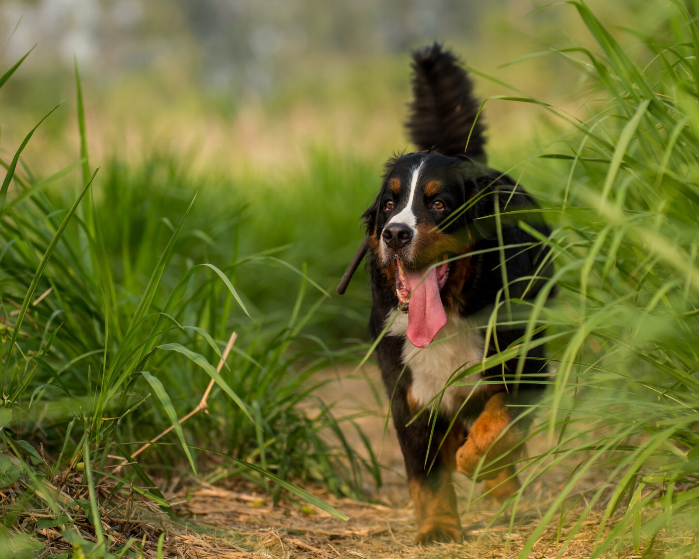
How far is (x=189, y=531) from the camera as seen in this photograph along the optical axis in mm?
4293

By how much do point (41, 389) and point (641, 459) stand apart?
1.79 metres

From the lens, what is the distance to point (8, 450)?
3727 mm

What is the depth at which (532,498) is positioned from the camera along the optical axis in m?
5.73

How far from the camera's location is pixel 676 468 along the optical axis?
10.5 ft

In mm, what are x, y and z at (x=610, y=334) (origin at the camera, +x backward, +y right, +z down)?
(-3623, 708, 150)

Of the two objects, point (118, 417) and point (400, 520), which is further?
point (400, 520)

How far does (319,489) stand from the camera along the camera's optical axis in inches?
236

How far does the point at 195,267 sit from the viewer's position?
156 inches

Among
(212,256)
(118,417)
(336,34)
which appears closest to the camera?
(118,417)

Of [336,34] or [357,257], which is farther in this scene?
[336,34]

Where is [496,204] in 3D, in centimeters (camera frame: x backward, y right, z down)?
(-389, 43, -22)

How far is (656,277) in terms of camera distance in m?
3.65

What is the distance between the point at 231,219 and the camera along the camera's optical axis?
8328mm

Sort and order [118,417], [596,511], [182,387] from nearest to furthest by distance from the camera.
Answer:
[118,417] → [596,511] → [182,387]

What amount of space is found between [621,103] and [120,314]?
3131 mm

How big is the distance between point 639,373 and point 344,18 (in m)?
54.3

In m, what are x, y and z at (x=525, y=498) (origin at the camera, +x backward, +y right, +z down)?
(-5.78, 0.76, 0.95)

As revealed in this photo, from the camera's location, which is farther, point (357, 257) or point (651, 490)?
point (357, 257)

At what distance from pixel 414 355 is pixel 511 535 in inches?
30.4

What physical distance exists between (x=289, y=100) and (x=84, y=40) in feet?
41.9

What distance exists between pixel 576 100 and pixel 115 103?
20.9 metres

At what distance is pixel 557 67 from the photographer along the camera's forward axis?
19.6m
